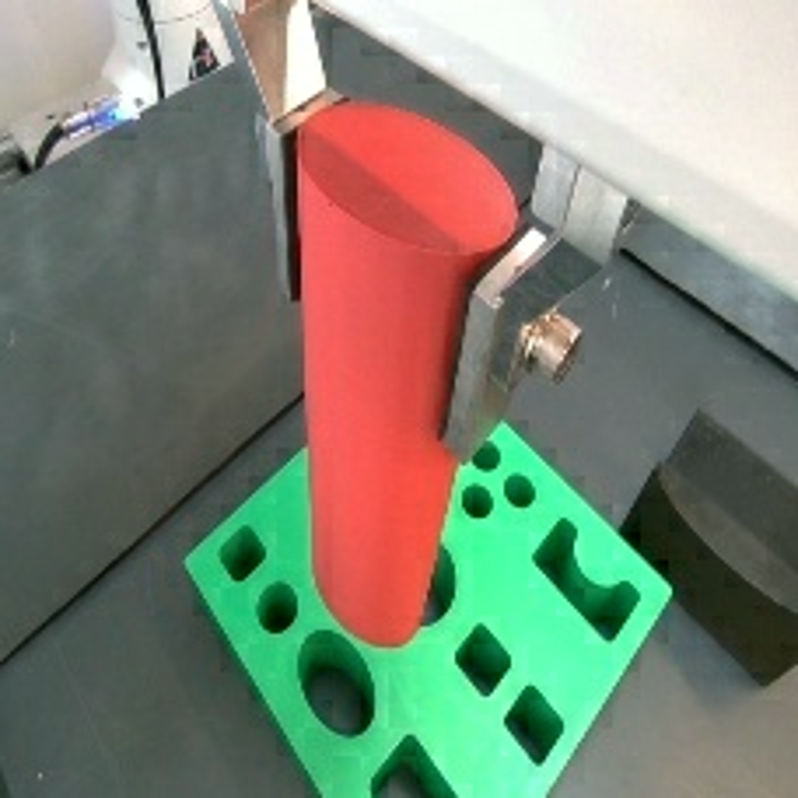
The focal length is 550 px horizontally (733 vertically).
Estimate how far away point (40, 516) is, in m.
0.394
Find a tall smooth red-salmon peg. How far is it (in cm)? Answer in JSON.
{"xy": [386, 386], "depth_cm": 14.2}
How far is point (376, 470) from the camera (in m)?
0.161
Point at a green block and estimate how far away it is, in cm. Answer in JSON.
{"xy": [442, 719], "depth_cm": 32.3}
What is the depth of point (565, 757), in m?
0.311
